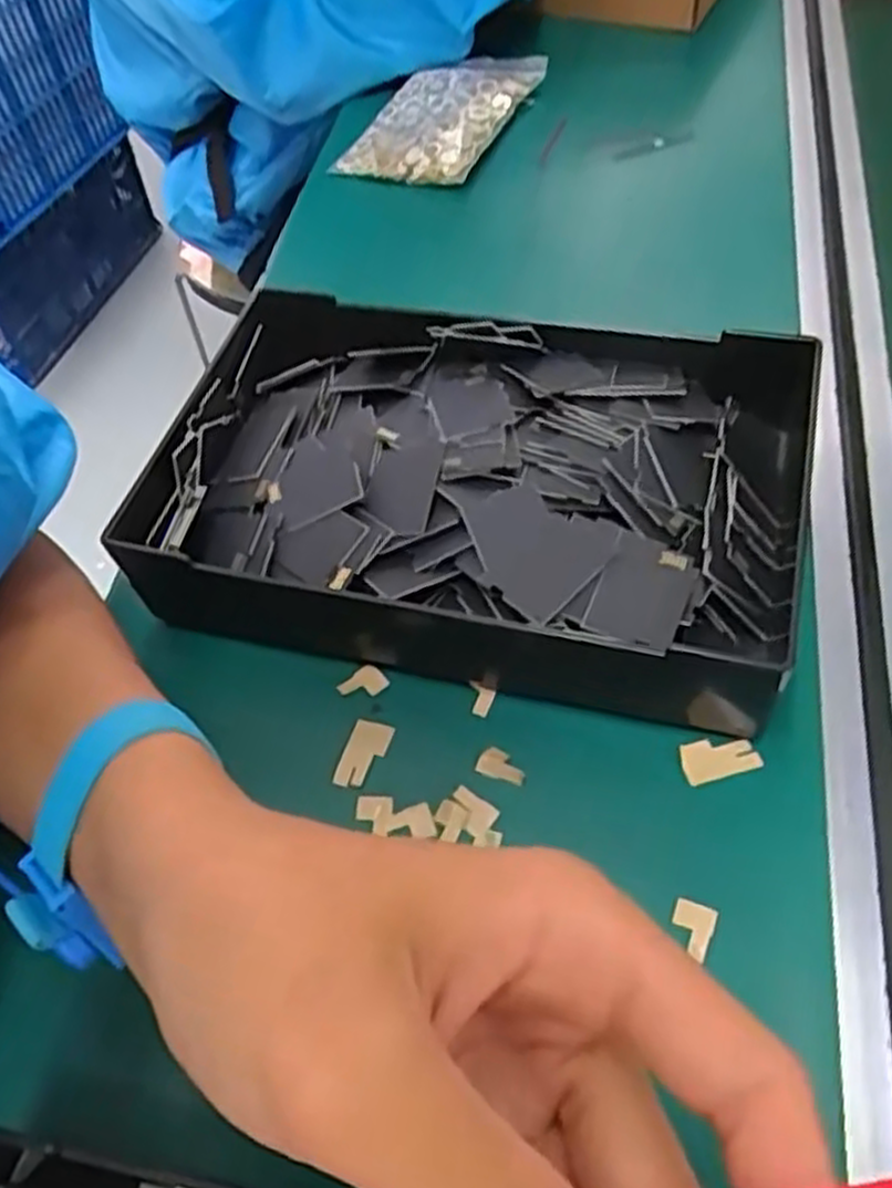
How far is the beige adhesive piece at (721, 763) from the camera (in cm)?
32.1
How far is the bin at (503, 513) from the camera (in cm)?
37.1
